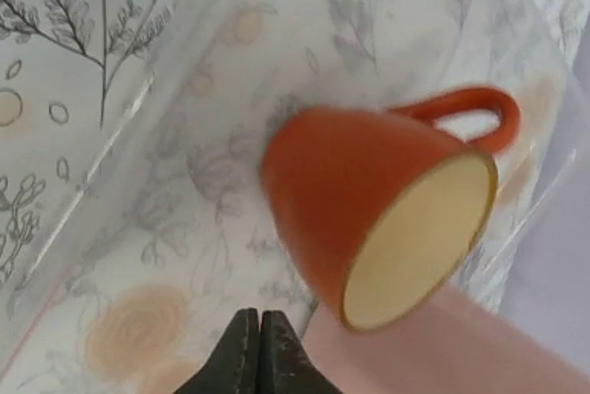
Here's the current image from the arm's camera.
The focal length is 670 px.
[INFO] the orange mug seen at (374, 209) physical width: 6.7 cm.
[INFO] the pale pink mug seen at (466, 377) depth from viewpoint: 23.0 cm.
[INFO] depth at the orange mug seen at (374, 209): 17.1 cm.
